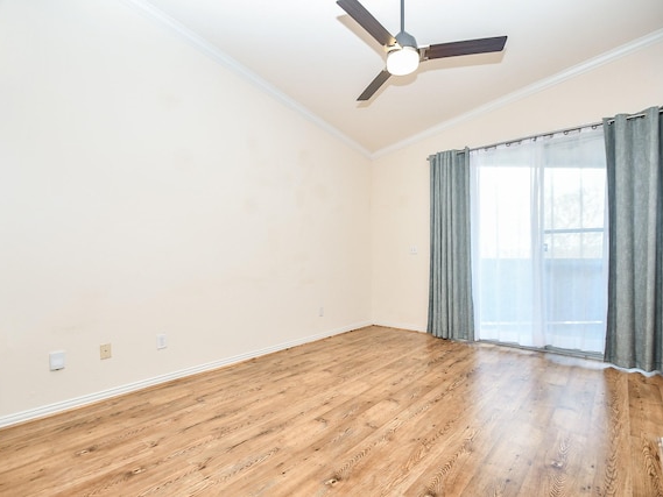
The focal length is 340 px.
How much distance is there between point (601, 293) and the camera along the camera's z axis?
10.3ft

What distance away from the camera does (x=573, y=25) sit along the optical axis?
2640mm

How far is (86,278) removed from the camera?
7.97 feet

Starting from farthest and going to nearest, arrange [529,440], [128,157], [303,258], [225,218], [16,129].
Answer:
[303,258], [225,218], [128,157], [16,129], [529,440]

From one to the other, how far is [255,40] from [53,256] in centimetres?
234

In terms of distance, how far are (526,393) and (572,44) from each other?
297cm

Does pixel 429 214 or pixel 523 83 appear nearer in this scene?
pixel 523 83

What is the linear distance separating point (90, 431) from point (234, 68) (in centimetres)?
316

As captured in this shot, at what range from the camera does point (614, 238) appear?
3.01 m

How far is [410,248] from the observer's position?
15.2ft

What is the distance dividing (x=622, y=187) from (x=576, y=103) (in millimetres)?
973

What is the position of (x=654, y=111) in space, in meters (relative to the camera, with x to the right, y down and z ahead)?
(2.76, -1.17, 2.79)

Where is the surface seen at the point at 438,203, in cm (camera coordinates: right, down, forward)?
(136, -57, 422)

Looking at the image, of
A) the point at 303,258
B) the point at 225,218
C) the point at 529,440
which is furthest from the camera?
the point at 303,258

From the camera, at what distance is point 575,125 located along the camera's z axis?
3258mm

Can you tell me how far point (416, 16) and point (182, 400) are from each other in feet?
11.0

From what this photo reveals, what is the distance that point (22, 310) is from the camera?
86.1 inches

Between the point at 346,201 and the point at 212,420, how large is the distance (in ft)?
10.5

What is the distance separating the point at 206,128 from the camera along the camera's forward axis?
313 centimetres

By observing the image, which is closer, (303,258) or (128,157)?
(128,157)

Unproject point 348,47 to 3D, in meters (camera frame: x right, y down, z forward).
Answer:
(0.16, -1.78, 2.97)

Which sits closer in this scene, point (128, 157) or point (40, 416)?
point (40, 416)

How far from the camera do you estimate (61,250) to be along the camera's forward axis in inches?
91.8
